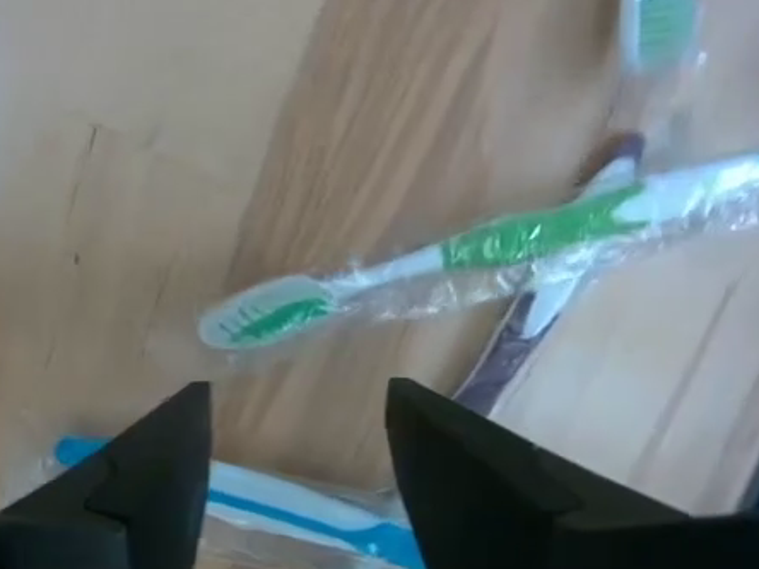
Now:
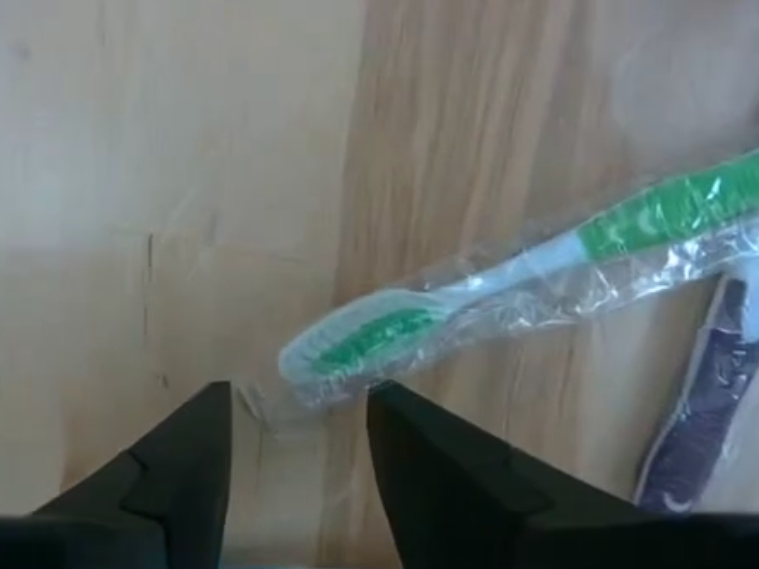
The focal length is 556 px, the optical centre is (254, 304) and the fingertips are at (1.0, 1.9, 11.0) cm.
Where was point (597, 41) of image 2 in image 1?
[487, 81]
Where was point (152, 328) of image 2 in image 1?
[77, 210]
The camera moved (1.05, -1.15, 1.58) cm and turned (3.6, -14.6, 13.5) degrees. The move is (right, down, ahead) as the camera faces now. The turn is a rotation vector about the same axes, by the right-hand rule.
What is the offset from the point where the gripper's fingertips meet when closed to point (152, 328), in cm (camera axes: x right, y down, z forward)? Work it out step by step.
In image 1: (77, 210)
Lens distortion: small
Without the rotation = (77, 210) rotated by (-3.6, 14.6, -13.5) degrees = (212, 274)
Parallax in x = 212 - 152 = 60 px
Pixels from centre = 212 - 254 = -42 px
Depth = (focal length * move right - pixels from centre * move ahead) / parallax = (556 * 1.05 - (-42) * 1.58) / 60 = (583.8 - (-66.36)) / 60 = 650.16 / 60 = 10.8 cm
Right of the camera = (x - centre x) * depth / focal length = (152 - 254) * 10.8 / 556 = -2.0 cm
Down from the camera = (y - centre y) * depth / focal length = (328 - 304) * 10.8 / 556 = 0.5 cm
From the fingertips = (right, down, depth) - fingertips = (-2.0, 0.5, 10.8) - (1.0, 1.9, 11.0) = (-3.0, -1.4, -0.2) cm
Is that point where the fingertips would close? maybe
